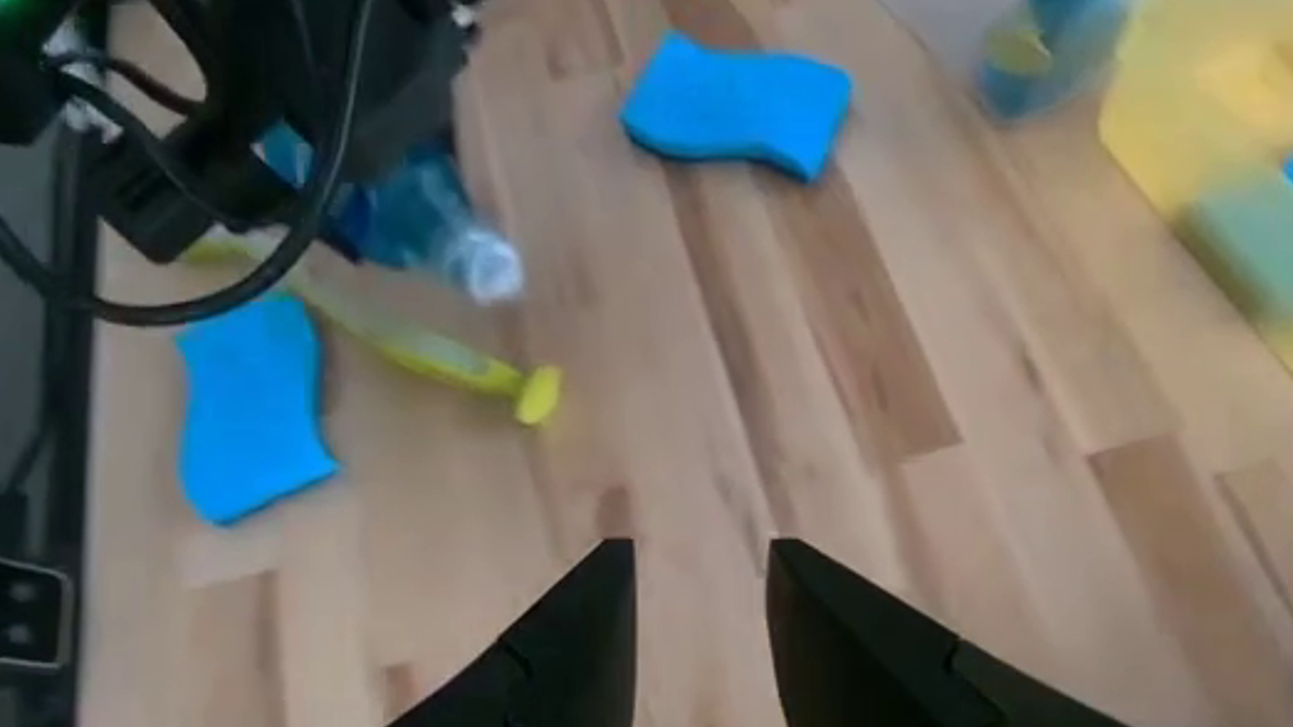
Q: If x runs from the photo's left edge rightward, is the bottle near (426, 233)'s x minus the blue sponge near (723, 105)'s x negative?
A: yes
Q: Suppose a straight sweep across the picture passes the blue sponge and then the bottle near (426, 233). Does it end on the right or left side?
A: left
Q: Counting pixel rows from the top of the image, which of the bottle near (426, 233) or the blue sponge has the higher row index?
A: the bottle
